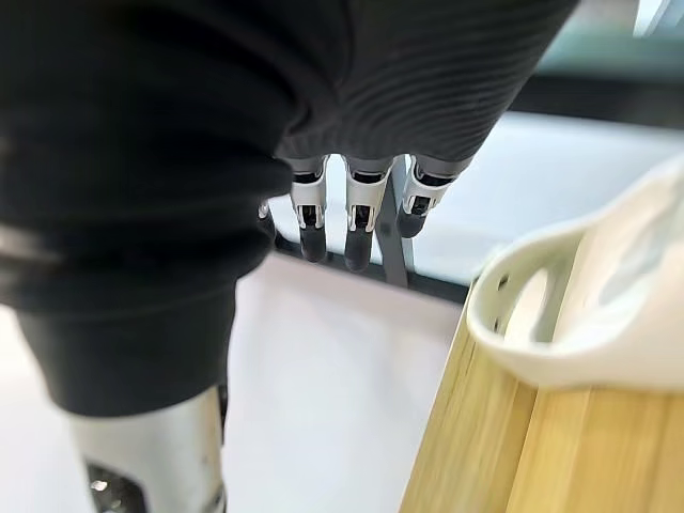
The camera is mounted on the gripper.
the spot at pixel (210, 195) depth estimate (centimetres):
5
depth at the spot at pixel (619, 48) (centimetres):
13
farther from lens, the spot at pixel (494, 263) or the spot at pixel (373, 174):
spot at pixel (494, 263)
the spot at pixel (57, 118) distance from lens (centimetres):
3
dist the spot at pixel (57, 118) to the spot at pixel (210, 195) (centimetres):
2
